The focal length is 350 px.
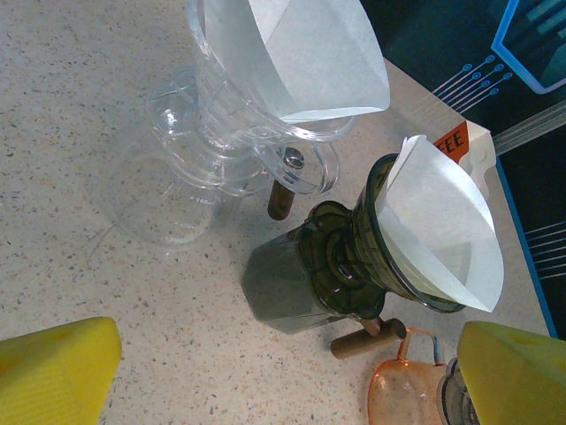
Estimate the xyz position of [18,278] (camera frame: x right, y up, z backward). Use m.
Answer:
(-0.177, -0.044, -0.228)

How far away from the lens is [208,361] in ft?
0.913

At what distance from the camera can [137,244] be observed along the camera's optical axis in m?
0.281

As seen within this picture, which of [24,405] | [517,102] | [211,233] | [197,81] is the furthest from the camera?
[517,102]

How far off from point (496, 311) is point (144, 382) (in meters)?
0.575

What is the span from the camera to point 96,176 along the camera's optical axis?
11.13 inches

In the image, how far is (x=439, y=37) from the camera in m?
0.671

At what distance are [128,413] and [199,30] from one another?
244mm

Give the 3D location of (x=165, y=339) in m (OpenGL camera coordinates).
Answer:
(-0.091, -0.099, -0.266)

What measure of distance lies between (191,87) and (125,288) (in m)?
0.158

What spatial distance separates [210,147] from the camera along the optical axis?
0.715 feet

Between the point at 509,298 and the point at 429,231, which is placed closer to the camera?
the point at 429,231

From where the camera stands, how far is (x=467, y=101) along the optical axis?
2.666 feet

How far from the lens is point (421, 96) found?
0.745 m

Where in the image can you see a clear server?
(164, 199)

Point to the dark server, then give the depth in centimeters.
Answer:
(287, 287), 26.5 centimeters

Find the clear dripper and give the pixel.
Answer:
[257, 106]

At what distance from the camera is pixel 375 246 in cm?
18.9

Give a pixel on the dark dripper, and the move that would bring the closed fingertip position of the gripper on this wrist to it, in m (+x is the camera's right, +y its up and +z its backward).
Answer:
[376,257], offset (0.051, 0.009, -0.099)

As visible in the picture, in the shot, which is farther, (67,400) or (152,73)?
(152,73)

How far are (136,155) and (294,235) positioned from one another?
6.43 inches
